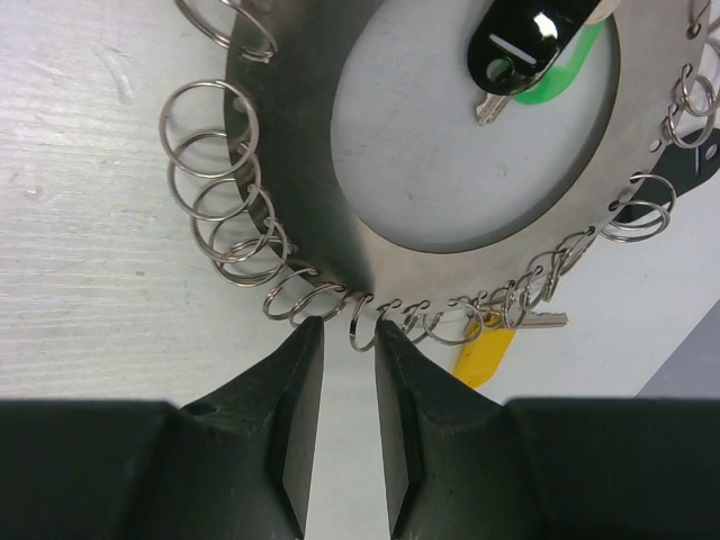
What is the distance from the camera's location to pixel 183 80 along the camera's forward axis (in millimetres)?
105

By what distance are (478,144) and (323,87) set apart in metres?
0.05

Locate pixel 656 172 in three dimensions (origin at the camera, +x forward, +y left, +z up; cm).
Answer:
(15.6, -10.6, 3.4)

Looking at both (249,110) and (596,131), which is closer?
(249,110)

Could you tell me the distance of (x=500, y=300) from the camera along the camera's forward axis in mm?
172

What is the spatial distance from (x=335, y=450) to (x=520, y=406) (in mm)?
208

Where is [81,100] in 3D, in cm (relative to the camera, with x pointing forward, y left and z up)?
(10.2, 6.4, 3.9)

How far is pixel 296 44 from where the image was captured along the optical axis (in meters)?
0.10

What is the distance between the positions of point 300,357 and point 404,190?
0.211 ft

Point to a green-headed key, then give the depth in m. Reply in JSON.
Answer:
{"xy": [564, 79], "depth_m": 0.125}

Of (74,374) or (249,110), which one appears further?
(74,374)

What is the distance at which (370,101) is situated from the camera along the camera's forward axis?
12.0cm

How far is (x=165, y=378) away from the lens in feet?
0.53

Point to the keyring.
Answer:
(288,169)

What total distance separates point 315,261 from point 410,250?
0.03 m

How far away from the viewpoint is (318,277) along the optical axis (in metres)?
0.14

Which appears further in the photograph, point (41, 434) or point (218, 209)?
point (218, 209)

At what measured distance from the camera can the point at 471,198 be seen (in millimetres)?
149

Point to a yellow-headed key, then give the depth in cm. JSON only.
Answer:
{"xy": [484, 356], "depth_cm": 19.9}

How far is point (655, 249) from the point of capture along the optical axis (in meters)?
0.19
